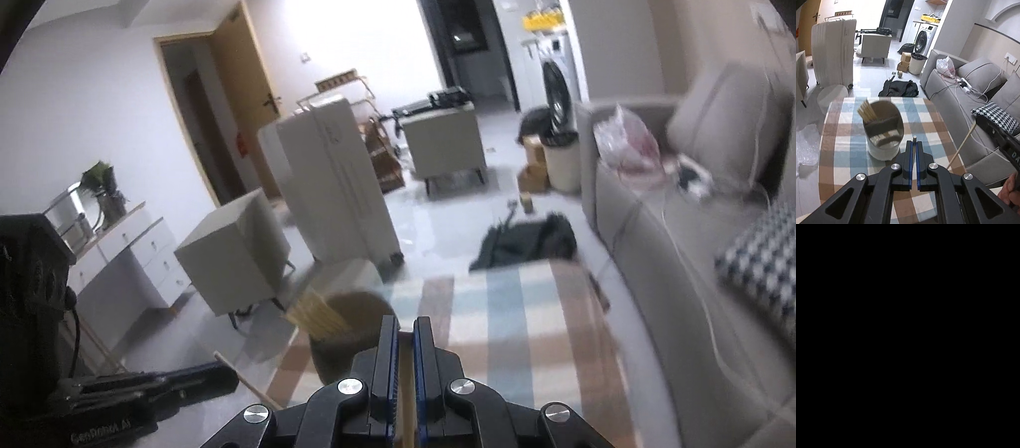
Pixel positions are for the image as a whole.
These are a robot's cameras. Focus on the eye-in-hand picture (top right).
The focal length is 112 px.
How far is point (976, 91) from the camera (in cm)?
90.2
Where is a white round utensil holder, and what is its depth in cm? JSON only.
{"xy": [883, 136], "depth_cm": 32.3}
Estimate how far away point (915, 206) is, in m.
0.277
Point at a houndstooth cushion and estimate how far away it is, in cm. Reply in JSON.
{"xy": [996, 116], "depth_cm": 57.8}
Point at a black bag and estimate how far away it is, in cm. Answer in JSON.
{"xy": [901, 88], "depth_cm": 110.6}
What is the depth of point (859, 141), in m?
0.373
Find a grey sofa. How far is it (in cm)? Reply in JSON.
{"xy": [976, 95], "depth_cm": 91.4}
